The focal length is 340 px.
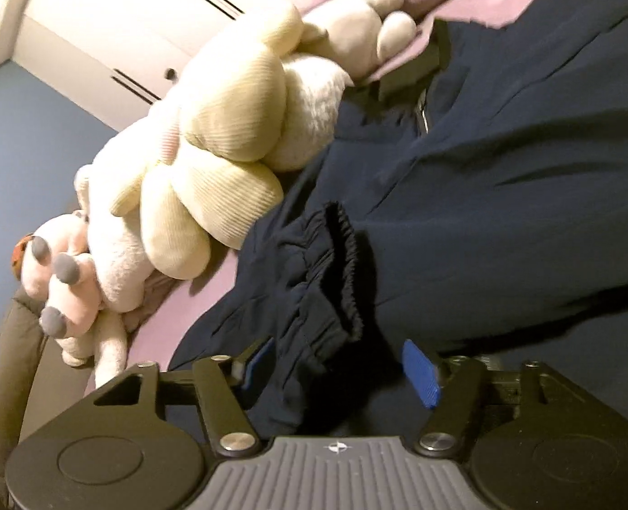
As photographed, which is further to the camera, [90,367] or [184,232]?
[90,367]

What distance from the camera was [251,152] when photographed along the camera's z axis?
400 mm

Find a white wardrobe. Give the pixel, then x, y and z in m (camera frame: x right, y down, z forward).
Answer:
(161, 11), at (-0.929, -1.430, 1.468)

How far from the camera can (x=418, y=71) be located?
0.309 m

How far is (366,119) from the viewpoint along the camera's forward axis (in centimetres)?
31.0

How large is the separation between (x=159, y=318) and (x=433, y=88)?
0.768 m

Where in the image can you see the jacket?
(537, 161)

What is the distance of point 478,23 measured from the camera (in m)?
0.242

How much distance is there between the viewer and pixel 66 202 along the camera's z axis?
5.605 feet

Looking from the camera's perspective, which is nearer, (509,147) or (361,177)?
(509,147)

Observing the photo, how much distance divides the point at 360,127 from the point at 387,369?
231 mm

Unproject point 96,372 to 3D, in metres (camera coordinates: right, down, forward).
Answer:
(-0.686, 0.359, 0.857)

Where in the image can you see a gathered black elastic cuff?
(349, 274)

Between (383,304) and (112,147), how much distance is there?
2.909ft

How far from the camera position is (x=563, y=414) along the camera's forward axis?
2.06 inches

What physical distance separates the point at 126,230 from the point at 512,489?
2.517 feet

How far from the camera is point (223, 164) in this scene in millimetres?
429

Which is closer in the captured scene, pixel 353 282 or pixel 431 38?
pixel 353 282

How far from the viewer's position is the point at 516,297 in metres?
0.120

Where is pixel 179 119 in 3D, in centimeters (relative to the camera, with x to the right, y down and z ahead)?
(-20.4, -20.3, 45.4)
